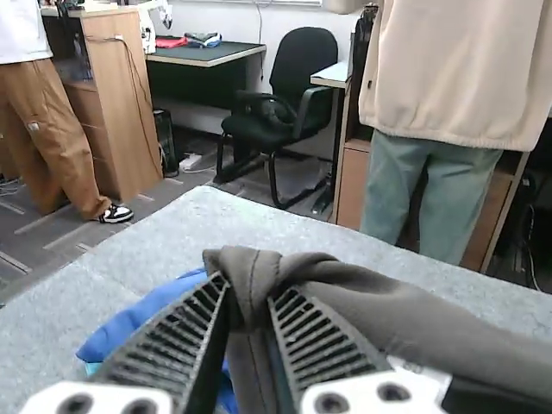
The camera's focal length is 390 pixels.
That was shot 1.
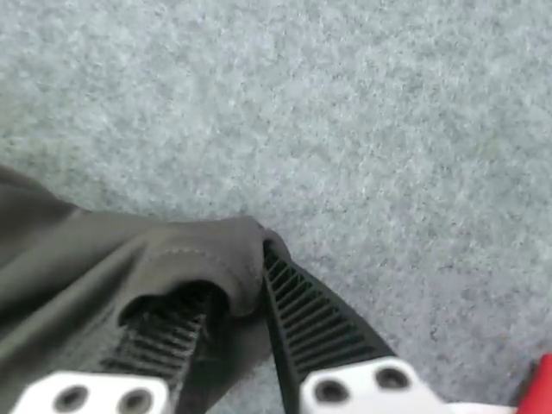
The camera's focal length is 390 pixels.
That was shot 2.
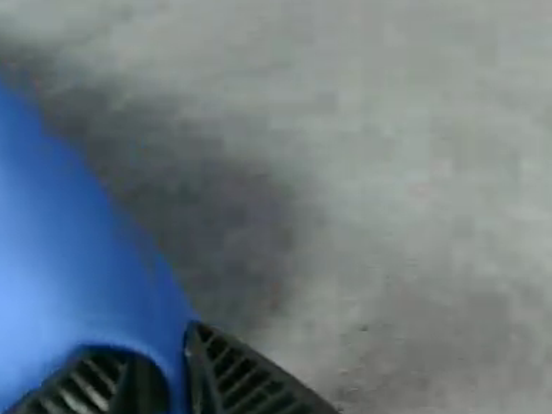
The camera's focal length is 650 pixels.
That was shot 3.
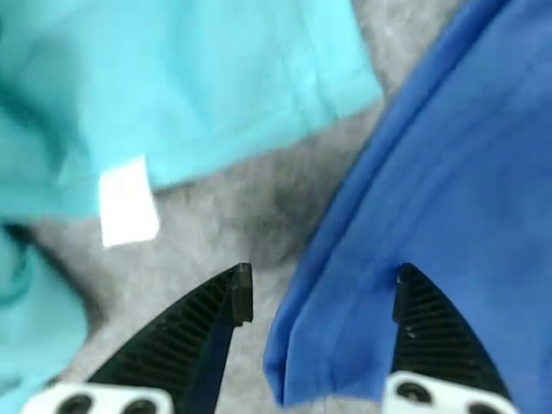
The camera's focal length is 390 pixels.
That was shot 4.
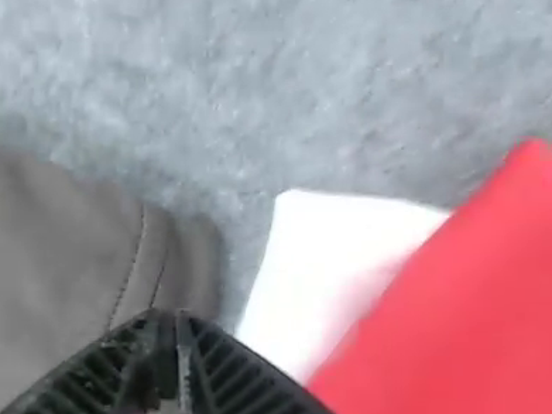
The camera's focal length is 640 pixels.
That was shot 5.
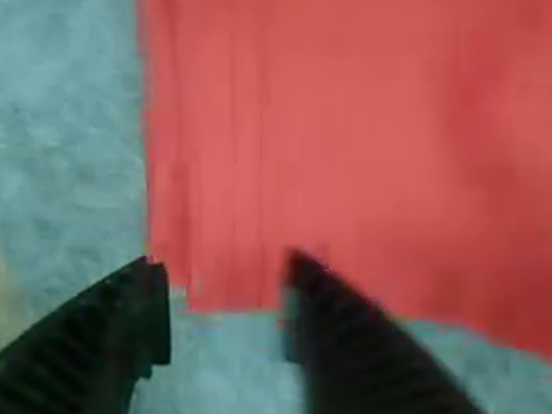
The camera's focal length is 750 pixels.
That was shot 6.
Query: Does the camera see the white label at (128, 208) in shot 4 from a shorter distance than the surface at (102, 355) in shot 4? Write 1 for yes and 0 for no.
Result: 1
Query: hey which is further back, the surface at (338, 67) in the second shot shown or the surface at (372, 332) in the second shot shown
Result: surface at (338, 67) in the second shot shown
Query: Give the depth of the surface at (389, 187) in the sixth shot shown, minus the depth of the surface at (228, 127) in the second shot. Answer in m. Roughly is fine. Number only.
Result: 0.03
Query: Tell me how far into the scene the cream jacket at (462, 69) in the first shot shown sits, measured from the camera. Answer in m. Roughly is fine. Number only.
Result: 0.87
